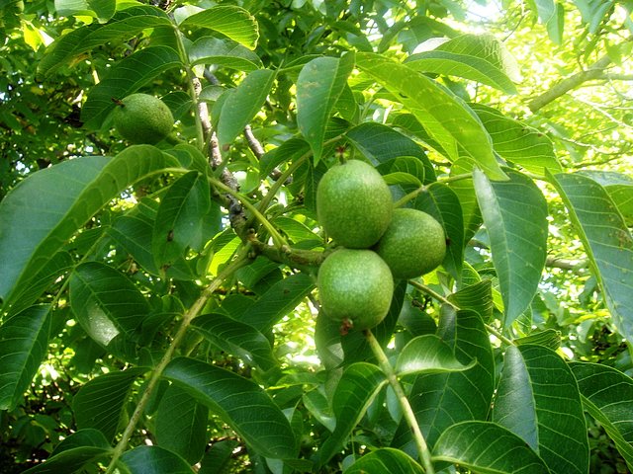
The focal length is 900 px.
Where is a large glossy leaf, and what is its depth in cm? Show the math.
Position in the image: (515, 237)
Endpoints: (507, 172), (523, 310)
Apparent span = √((523 - 507)² + (310 - 172)²) = 139 px
True span ≈ 7.4 cm
Depth = focal length × true span / apparent span = 900 × 7.4 / 139 = 47.9 cm
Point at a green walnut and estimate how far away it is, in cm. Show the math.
Position in the image: (354, 204)
Endpoints: (346, 162), (362, 248)
Apparent span = √((362 - 346)² + (248 - 162)²) = 87 px
True span ≈ 4.8 cm
Depth = focal length × true span / apparent span = 900 × 4.8 / 87 = 49.7 cm
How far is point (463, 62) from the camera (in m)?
0.52
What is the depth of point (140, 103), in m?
0.62
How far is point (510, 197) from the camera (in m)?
0.49
